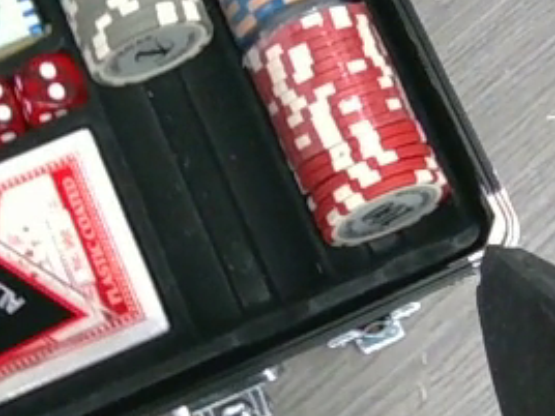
From the camera, how far is point (251, 67)? (in millimeters)
264 mm.

Now find how far point (421, 176) is from point (446, 398). (in millimeters)
80 mm.

Could you check if point (551, 44) is closer to the camera than 500 mm?
Yes.

Tell me how far into the scene point (446, 398) sits, measured from the camera. (in millimeters)
291 mm.

Determine whether point (464, 94) or point (404, 98) is closer to the camera.
Point (404, 98).

the depth at point (342, 85)? (in millimeters)
250 mm.

